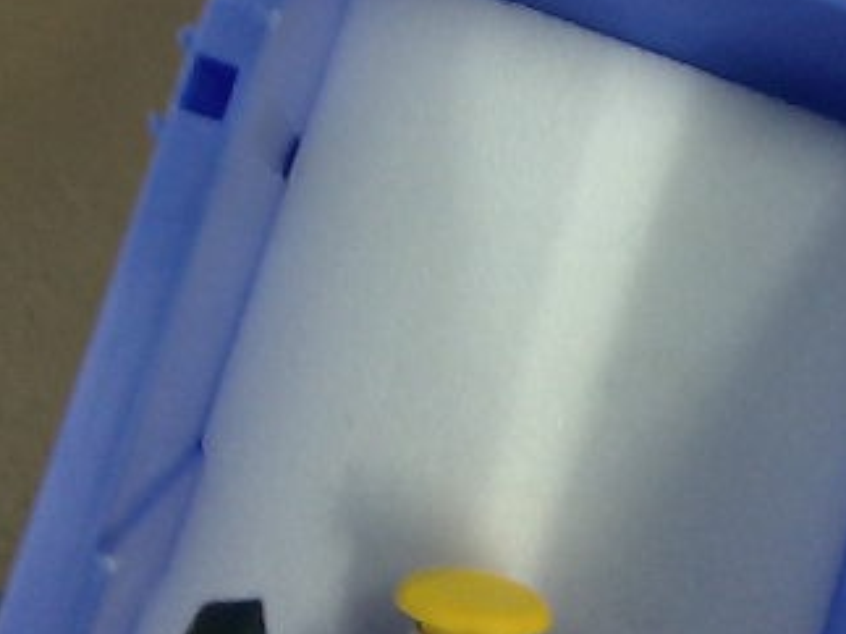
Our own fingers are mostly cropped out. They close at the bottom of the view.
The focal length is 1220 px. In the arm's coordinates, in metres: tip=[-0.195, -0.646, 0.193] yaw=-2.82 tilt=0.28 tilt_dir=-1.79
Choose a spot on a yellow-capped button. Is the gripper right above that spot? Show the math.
Yellow-capped button: at (475, 614)
Spot straight below the gripper: (500, 484)
Offset right in the image ≈ -0.010 m
Offset up in the image ≈ -0.026 m
Image right, in the arm's axes = (cos(yaw), sin(yaw)) = (cos(-2.82), sin(-2.82)) = (-0.949, -0.316)
Image up, in the arm's axes = (-sin(yaw), cos(yaw)) = (0.316, -0.949)
Move = offset right × image right + offset up × image up = -0.010 × (-0.949, -0.316) + (-0.026) × (0.316, -0.949) = (0.001, 0.028) m
Goal = tip + move = (-0.195, -0.646) + (0.001, 0.028) = (-0.194, -0.618) m
Distance to move = √(0.001² + 0.028²) = 0.028 m
Lined up (within 0.02 m)? 0.028 ≥ 0.02, so no
